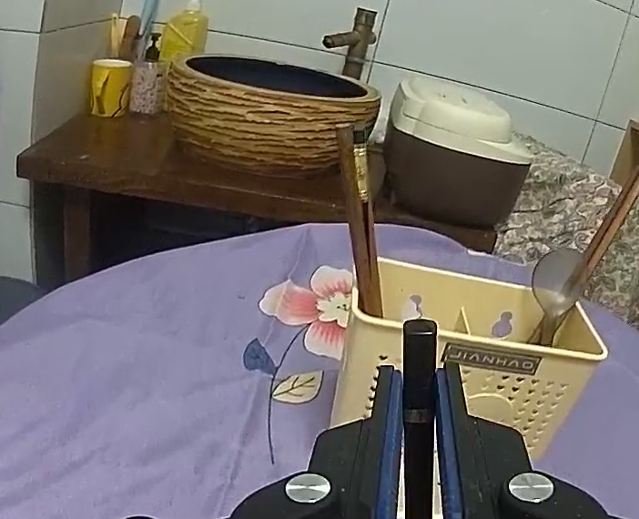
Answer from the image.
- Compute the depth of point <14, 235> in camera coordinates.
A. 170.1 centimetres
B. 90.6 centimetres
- B.
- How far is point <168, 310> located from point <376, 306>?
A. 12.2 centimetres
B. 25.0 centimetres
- B.
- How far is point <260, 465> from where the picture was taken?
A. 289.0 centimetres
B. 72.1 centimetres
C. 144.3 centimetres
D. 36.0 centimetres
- D.
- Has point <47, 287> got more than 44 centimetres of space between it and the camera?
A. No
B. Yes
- B.
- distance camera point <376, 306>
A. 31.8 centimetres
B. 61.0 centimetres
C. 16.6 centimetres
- A.
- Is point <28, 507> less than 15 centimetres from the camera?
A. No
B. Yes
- A.
